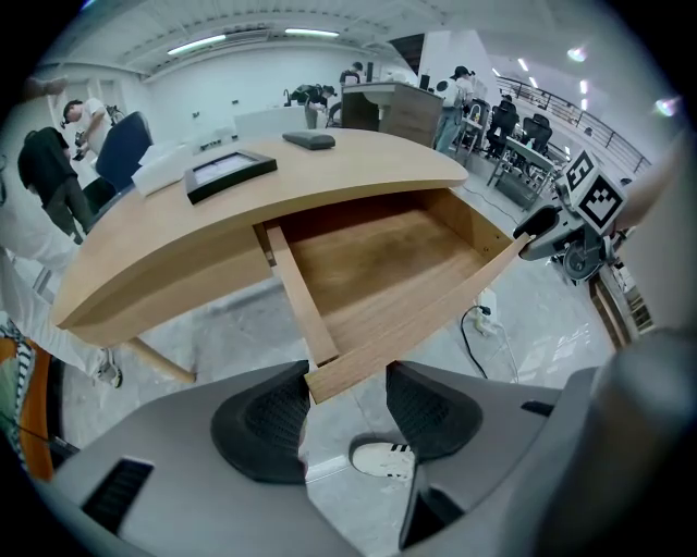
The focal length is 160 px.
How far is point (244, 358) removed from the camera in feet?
1.39

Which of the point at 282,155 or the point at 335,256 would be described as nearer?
the point at 335,256

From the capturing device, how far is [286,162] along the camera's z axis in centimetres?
19.4

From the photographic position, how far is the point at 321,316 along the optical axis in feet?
0.48

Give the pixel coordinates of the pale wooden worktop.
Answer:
(164, 250)

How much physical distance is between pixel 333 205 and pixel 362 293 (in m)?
0.15

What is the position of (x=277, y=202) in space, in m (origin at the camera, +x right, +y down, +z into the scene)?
(-0.062, -0.067, 0.129)

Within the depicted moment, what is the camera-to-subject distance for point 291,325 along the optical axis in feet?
1.65

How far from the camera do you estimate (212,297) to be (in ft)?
0.66

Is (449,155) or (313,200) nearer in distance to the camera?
(313,200)

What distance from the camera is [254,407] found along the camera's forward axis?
0.04 meters

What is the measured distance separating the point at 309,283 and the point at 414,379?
0.12 metres

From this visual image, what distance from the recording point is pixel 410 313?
0.493 feet

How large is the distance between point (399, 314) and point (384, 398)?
402 mm

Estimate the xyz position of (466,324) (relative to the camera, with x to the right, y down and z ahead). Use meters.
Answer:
(0.468, 0.180, 0.547)

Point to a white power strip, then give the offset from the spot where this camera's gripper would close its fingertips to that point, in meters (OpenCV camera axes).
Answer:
[481,316], offset (0.515, 0.091, 0.413)

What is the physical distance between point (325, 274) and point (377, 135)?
0.52m

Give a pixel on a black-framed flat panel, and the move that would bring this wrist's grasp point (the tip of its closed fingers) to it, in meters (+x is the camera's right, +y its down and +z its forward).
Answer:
(227, 172), offset (-0.147, -0.177, 0.033)

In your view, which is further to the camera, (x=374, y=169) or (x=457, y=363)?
(x=457, y=363)

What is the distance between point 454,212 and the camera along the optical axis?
220 mm
